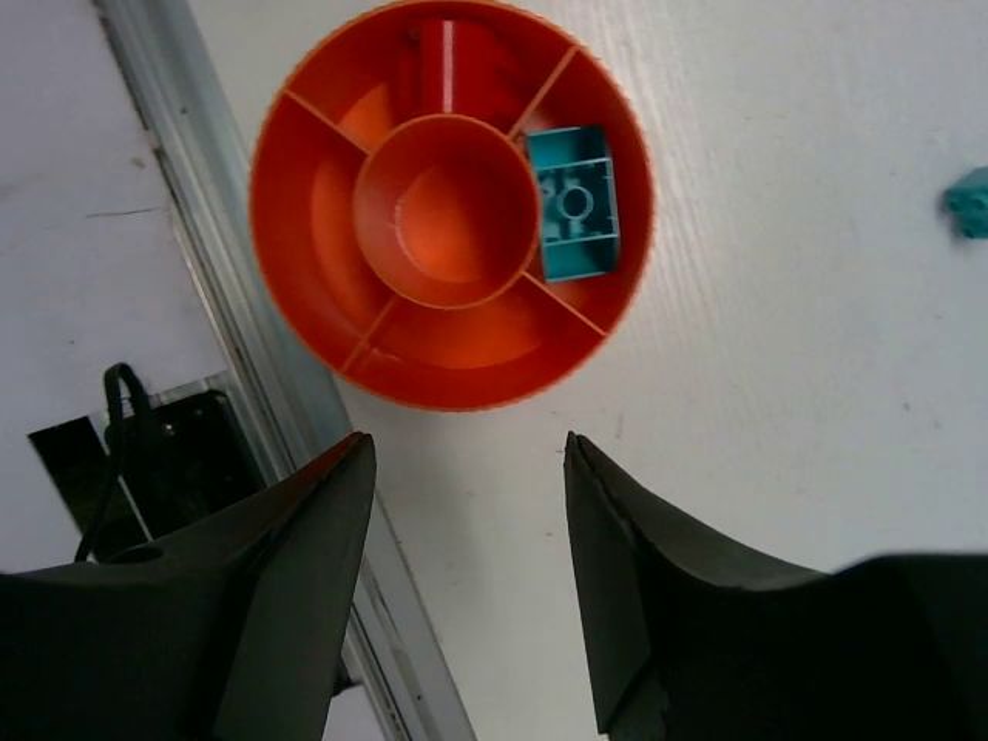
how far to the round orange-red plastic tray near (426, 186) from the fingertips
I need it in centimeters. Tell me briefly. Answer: About 16.9 centimetres straight-line.
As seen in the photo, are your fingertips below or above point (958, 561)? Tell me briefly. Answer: The fingertips appear above point (958, 561) in the photo.
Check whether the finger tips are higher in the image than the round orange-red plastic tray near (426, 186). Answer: No.
